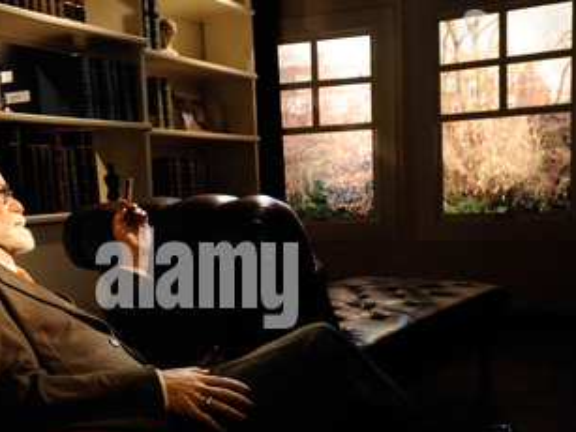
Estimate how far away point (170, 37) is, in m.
3.962
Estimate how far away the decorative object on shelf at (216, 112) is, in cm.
475.4
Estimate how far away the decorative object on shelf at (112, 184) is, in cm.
356.2
